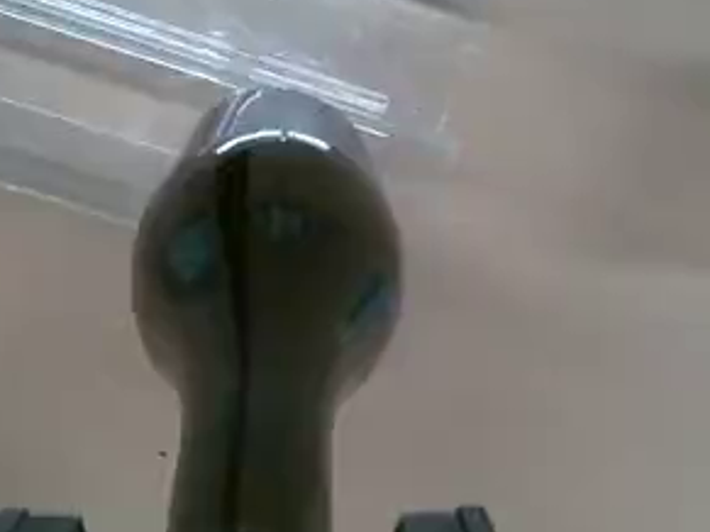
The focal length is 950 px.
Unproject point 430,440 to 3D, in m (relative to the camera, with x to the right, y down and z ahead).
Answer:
(0.048, 0.112, 0.615)

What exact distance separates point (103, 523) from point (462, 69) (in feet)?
1.212

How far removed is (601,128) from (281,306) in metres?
0.403

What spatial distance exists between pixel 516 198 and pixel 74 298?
27.5 cm

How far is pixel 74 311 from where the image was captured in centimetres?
57.2

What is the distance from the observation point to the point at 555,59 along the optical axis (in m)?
0.549

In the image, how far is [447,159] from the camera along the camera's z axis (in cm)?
56.2

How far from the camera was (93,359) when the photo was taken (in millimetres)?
582

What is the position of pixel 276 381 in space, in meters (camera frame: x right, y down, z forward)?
(-0.016, 0.023, 0.187)

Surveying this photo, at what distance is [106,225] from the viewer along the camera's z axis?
0.558m

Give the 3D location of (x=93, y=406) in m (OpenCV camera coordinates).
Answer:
(-0.166, 0.089, 0.592)

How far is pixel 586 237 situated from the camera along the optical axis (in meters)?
0.582

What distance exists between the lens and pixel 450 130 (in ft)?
1.827

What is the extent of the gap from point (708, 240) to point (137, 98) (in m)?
0.354

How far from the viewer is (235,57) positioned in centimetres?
53.6

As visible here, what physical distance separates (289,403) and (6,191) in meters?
0.421

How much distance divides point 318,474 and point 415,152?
16.08 inches

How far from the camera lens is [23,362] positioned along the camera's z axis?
1.902ft
